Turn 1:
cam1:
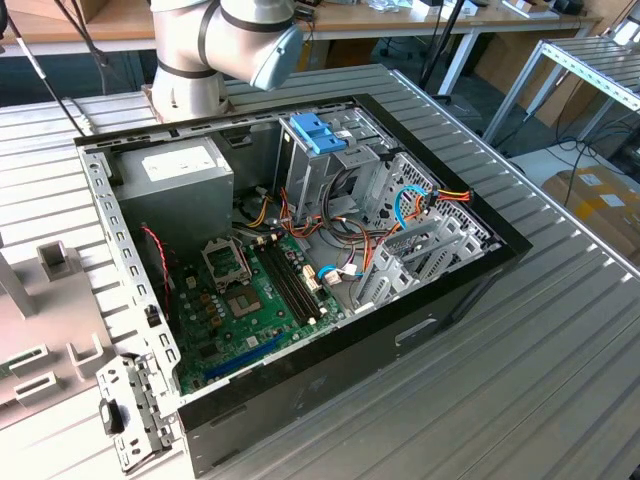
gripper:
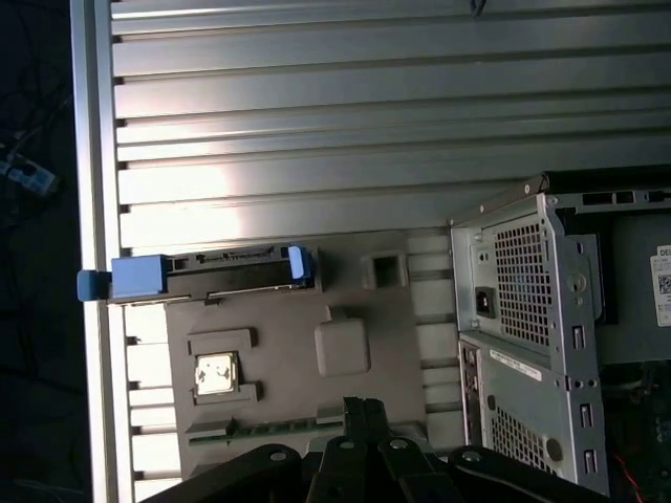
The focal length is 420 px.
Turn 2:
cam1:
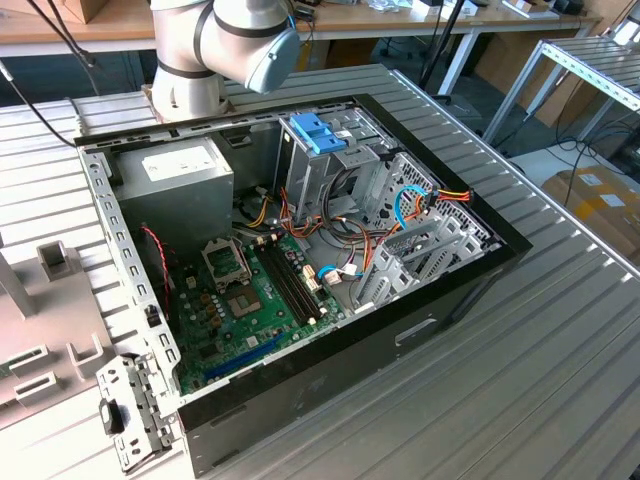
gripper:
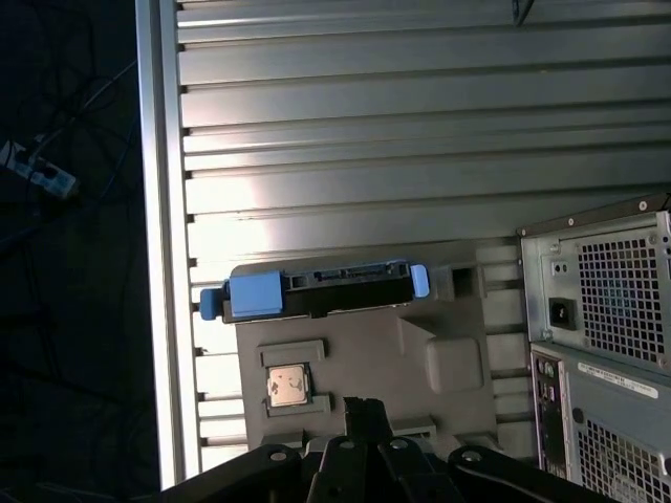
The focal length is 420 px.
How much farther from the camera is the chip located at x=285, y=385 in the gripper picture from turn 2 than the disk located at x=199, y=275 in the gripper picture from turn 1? 133 mm
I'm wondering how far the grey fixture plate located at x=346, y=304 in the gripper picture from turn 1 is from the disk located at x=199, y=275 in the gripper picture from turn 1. ~173 mm
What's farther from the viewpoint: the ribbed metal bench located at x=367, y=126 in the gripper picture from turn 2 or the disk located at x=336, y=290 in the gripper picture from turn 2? the ribbed metal bench
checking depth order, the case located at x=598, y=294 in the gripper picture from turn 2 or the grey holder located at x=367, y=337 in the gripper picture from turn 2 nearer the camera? the case
